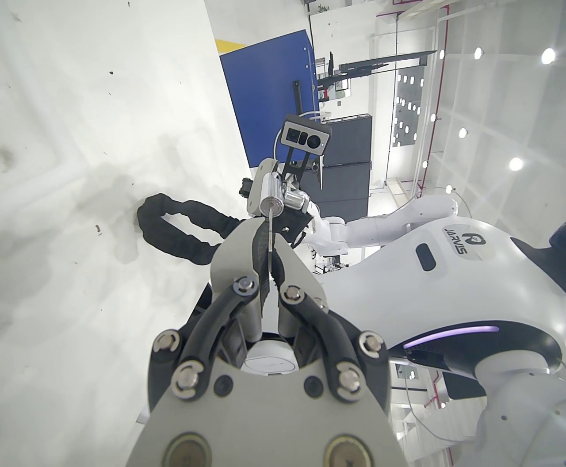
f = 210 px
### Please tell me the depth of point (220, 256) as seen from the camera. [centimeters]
~10.9 cm

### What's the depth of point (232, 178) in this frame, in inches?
~22.2 in

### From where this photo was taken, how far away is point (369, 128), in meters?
~3.400 m

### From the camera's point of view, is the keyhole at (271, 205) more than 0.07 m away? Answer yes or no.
Yes

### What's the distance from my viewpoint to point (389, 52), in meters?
~5.260 m

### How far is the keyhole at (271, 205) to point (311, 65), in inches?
~31.4 in

